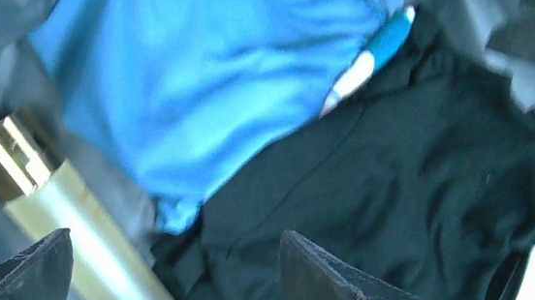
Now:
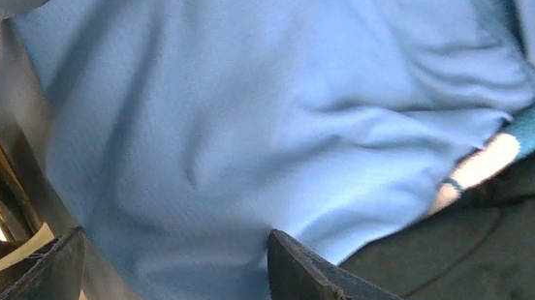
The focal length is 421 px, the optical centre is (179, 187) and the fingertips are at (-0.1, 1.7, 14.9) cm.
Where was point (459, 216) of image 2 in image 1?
[337, 113]
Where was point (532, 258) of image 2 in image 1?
[399, 137]
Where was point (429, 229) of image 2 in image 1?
[318, 125]
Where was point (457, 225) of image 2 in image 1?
[335, 120]
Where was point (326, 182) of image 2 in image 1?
[236, 103]
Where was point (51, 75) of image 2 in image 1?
[54, 65]
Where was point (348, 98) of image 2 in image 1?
[241, 46]
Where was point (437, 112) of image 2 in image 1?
[308, 46]
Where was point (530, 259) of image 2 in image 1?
[398, 137]
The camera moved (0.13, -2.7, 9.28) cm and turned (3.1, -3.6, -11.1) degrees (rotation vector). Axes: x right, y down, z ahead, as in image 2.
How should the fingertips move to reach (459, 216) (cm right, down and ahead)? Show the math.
Same point in image 1: (337, 113)
Lens distortion: small
With the camera's turn undone = (337, 113) rotated by (-3.1, 3.6, 11.1) degrees = (376, 169)
Shift in x = 376 − 459 = -83 px
Pixels from centre = 376 − 179 = 197 px
Depth = (focal length × move right − pixels from centre × move ahead) / shift = (421 × 0.13 − 197 × 9.28) / (-83) = (54.73 − 1828.16) / (-83) = -1773.43 / (-83) = 21.4 cm
Right of the camera ≈ 14.5 cm
Down from the camera ≈ 1.5 cm
Offset = (right, down, depth) − fingertips = (14.5, 1.5, 21.4) − (-0.1, 1.7, 14.9) = (14.6, -0.2, 6.5) cm
Would the fingertips close on that exact spot? no
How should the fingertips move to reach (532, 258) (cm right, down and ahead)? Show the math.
Same point in image 1: (399, 137)
Lens distortion: small
With the camera's turn undone = (399, 137) rotated by (-3.1, 3.6, 11.1) degrees = (437, 206)
Shift in x = 437 − 532 = -95 px
Pixels from centre = 437 − 179 = 258 px
Depth = (focal length × move right − pixels from centre × move ahead) / shift = (421 × 0.13 − 258 × 9.28) / (-95) = (54.73 − 2394.24) / (-95) = -2339.51 / (-95) = 24.6 cm
Right of the camera ≈ 21.0 cm
Down from the camera ≈ 4.2 cm
Offset = (right, down, depth) − fingertips = (21.0, 4.2, 24.6) − (-0.1, 1.7, 14.9) = (21.1, 2.5, 9.7) cm
Would the fingertips close on that exact spot? no
